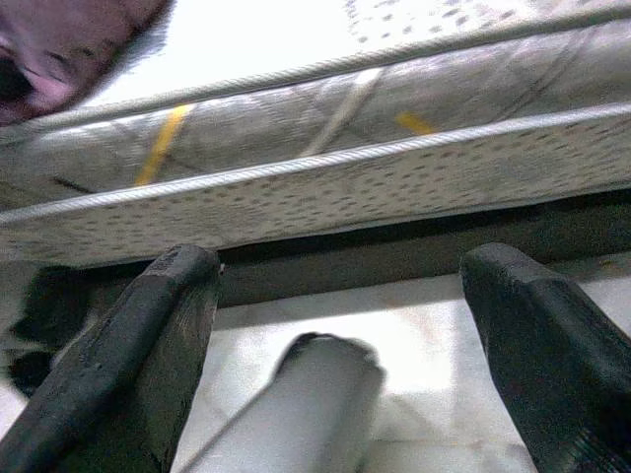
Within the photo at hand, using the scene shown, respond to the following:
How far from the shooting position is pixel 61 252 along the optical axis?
16.98 inches

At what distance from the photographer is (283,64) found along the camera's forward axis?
0.302 metres

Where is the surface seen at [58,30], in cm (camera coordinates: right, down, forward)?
(-20.8, -16.5, 32.5)

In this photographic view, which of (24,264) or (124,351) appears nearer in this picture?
(124,351)

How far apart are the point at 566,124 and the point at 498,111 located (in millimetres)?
58

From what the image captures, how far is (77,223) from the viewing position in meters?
0.378

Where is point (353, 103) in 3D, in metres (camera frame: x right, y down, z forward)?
(0.028, -0.097, 0.300)

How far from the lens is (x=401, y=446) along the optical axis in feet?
1.782

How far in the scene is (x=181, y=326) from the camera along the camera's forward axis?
7.3cm

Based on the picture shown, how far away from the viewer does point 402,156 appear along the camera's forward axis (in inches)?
13.08

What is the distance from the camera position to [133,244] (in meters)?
0.431

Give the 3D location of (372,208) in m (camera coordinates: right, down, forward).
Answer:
(0.058, -0.026, 0.412)

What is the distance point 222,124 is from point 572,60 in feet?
0.846

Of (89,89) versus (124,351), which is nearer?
(124,351)

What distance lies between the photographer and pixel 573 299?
0.068 meters

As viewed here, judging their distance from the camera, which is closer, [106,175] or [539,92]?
[539,92]

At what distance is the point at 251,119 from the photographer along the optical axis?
1.006ft

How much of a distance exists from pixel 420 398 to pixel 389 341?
0.090 meters

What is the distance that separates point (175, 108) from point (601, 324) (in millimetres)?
306

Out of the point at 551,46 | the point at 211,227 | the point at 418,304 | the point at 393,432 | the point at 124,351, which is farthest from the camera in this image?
the point at 418,304

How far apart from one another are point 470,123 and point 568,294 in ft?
0.901

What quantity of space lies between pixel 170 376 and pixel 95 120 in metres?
0.304

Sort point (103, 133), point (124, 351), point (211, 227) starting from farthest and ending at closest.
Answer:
point (211, 227) → point (103, 133) → point (124, 351)
